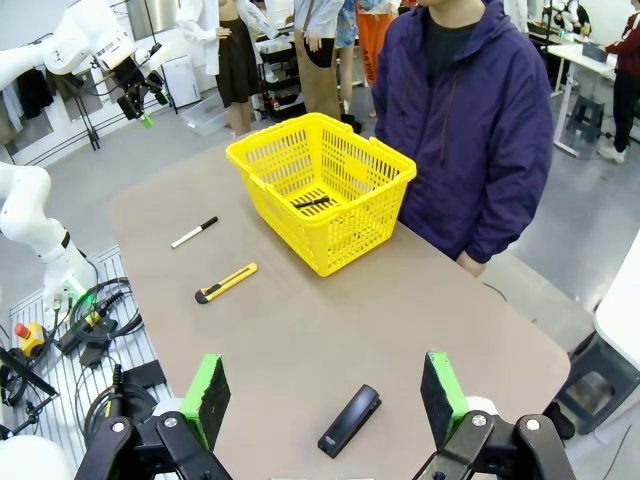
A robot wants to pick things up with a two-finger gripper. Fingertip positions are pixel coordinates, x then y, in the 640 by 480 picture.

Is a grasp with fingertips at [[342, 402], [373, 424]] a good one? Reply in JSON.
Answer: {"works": true}

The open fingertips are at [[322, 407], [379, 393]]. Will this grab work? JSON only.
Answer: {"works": false, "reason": "slips"}

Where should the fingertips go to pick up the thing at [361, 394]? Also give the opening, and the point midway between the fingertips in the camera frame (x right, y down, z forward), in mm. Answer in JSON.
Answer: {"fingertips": [[335, 413], [363, 434]], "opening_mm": 54, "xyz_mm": [43, 261, 495]}

